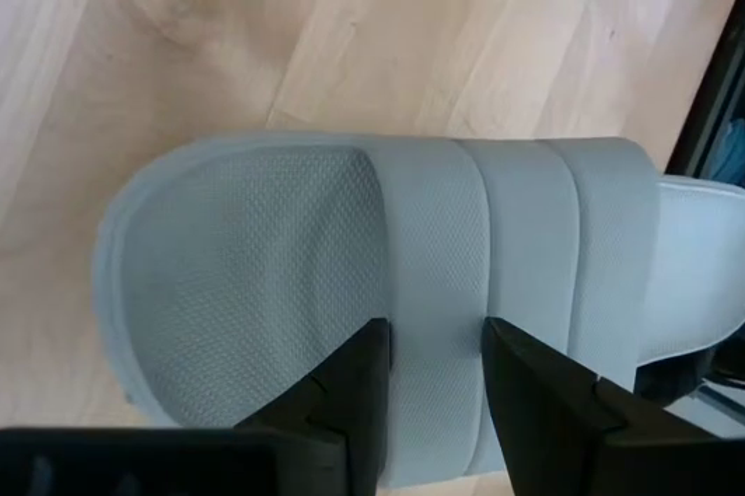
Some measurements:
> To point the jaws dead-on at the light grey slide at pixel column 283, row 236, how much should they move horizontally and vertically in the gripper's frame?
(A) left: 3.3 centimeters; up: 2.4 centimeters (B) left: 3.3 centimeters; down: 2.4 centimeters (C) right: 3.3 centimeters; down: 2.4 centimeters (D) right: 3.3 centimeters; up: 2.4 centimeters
A
